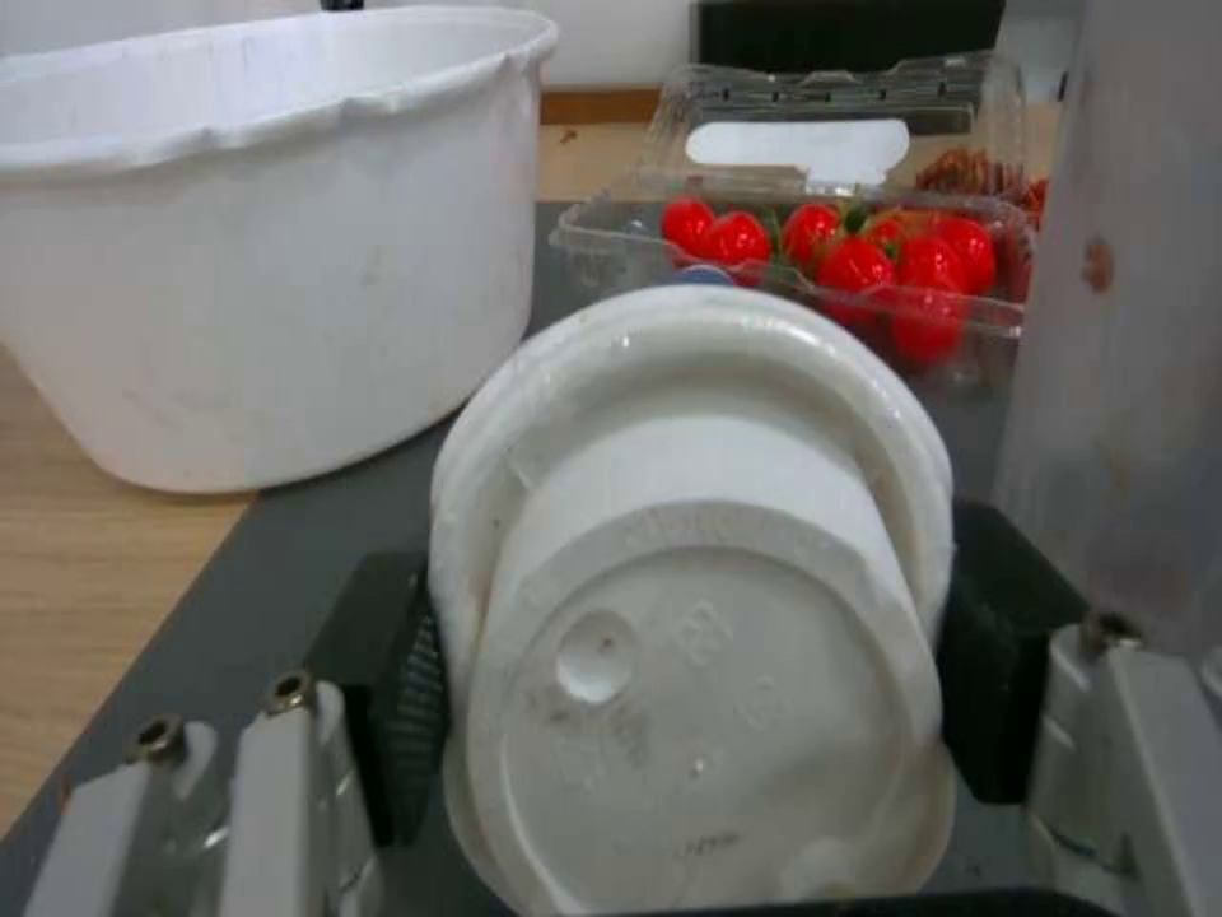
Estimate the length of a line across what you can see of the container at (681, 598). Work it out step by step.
True size ≈ 8.1 cm
Edge pixels: (434, 605), (945, 591)
Apparent size = √((945 − 434)² + (605 − 591)²) = 511 px
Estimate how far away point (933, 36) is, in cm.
47.3
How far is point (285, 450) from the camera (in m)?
0.214
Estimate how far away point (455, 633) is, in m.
0.101
